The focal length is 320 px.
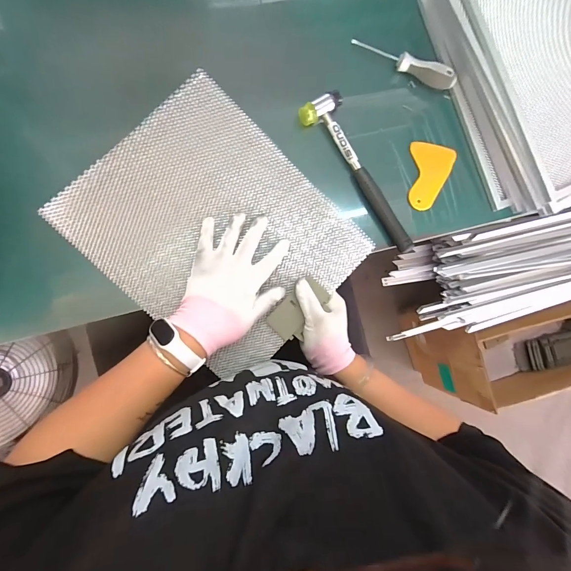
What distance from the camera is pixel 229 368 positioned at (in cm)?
42.3

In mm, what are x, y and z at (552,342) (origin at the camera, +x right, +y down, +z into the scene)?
(777, 166, 930)

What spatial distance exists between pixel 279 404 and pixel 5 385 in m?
0.865

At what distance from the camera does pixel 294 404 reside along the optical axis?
29.5 cm

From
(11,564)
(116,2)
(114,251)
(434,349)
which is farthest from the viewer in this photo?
(434,349)

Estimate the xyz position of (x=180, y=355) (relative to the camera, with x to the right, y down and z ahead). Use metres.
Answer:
(-0.114, 0.076, 0.347)

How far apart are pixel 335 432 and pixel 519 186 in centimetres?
43.7

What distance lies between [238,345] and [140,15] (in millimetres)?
694

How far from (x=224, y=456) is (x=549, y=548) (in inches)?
8.33

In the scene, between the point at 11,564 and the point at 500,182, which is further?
the point at 500,182

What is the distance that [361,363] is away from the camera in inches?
16.90

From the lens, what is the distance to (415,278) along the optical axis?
67.7cm

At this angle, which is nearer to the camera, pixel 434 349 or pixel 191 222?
pixel 191 222

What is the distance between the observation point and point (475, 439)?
15.46 inches

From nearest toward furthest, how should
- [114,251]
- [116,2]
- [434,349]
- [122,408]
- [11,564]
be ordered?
[11,564], [122,408], [114,251], [116,2], [434,349]

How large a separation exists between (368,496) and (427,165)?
0.425 metres

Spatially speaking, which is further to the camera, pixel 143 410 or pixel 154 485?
pixel 143 410

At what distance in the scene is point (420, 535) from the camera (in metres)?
0.207

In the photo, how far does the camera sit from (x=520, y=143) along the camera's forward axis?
435mm

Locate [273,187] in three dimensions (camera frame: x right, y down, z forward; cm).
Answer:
(-1.6, -13.3, 43.6)

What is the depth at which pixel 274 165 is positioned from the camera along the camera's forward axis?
1.429ft

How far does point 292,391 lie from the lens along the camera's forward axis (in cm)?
30.8

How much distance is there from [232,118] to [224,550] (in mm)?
450
